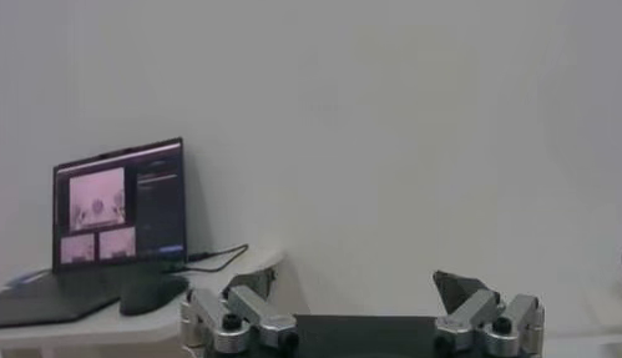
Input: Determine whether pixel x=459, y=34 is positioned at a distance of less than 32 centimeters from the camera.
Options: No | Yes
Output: No
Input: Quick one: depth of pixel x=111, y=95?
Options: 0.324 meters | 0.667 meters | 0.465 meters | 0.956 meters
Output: 0.956 meters
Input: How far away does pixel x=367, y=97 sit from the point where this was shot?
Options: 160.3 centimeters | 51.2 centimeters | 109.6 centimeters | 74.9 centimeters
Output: 74.9 centimeters
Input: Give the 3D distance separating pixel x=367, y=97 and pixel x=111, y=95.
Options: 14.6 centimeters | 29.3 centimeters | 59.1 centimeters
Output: 59.1 centimeters
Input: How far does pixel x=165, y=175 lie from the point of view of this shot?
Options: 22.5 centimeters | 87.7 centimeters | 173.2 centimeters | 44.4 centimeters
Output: 87.7 centimeters
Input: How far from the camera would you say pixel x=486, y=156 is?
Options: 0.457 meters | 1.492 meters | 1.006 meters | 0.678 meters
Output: 0.678 meters
